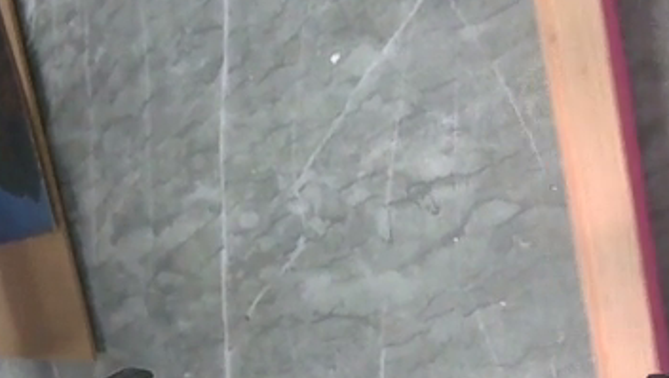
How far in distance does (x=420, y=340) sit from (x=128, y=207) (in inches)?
5.73

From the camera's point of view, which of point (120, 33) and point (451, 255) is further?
point (120, 33)

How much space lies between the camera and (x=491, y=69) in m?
0.252

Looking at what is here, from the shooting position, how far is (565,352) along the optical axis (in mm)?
251

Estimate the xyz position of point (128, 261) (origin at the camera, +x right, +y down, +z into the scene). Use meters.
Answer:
(-0.088, 0.032, 0.366)

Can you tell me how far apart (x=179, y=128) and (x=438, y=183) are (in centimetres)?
11.5

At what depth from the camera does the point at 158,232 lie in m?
0.352

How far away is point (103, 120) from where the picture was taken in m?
0.359

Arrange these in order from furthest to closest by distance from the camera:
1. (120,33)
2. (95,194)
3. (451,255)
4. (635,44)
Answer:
(95,194), (120,33), (451,255), (635,44)

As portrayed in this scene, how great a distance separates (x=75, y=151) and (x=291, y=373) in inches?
5.43

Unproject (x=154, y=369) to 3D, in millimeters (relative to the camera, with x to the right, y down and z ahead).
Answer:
(-79, 81, 370)

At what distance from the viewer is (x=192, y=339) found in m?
0.352

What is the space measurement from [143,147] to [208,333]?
8.0 centimetres

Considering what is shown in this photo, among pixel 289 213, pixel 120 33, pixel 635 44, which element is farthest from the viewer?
pixel 120 33

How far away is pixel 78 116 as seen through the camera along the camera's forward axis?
367 mm

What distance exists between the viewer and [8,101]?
38.3cm

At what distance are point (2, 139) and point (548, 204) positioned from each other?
25.8 centimetres

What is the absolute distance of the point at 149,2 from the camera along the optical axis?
0.331 m

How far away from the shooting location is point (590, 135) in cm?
22.4

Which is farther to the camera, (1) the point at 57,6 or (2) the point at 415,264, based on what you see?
(1) the point at 57,6

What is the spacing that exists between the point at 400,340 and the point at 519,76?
0.102 metres

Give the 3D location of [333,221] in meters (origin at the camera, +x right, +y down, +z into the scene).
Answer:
(0.000, 0.012, 0.297)
